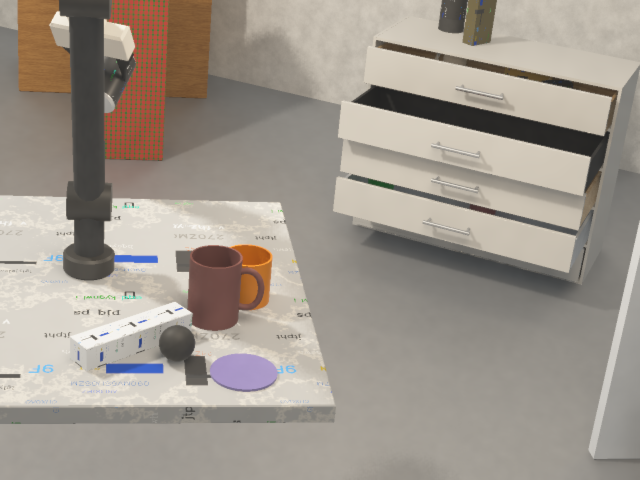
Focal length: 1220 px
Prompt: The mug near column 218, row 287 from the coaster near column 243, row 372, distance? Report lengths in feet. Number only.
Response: 0.5

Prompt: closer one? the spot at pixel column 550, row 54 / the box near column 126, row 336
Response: box near column 126, row 336

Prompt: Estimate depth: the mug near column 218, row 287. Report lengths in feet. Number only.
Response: 6.0

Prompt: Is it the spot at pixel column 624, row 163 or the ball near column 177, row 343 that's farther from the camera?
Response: spot at pixel column 624, row 163

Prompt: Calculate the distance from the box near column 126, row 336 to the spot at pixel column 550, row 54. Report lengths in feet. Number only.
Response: 6.8

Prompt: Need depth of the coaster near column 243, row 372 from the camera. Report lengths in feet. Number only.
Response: 5.8

